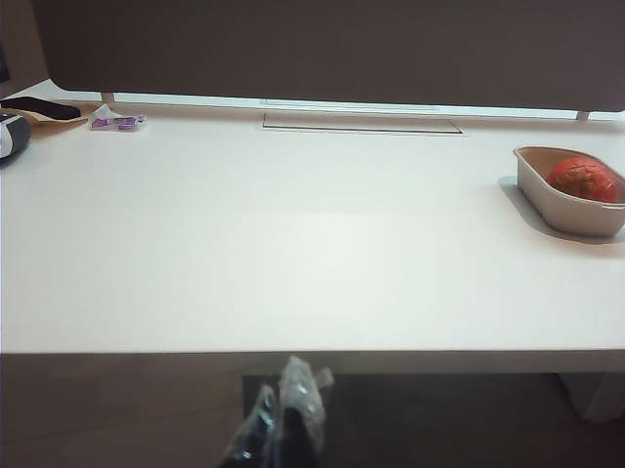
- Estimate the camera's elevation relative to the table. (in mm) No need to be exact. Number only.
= 234
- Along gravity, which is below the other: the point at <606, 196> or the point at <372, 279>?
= point at <372, 279>
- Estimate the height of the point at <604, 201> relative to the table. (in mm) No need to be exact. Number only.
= 46
